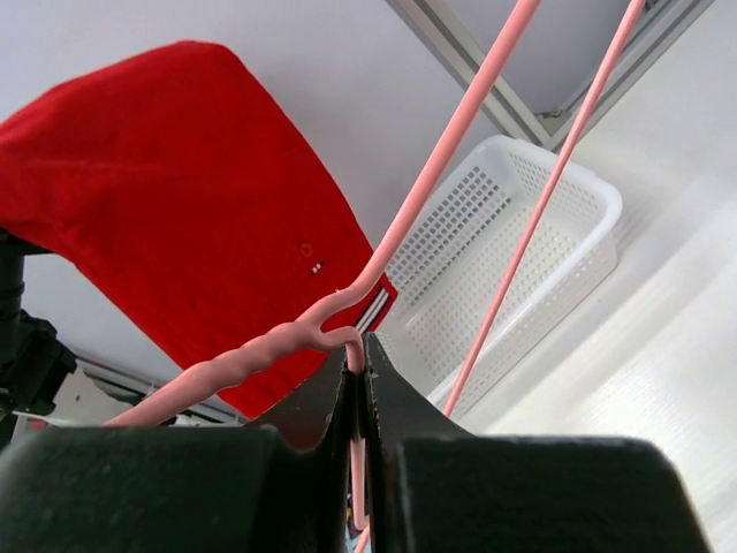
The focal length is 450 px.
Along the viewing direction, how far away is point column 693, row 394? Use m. 0.393
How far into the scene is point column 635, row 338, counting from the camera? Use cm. 45.3
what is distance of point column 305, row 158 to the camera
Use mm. 445
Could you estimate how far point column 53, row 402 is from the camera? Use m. 0.440
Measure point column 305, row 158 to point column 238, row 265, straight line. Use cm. 12.7
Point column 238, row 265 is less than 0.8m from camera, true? Yes
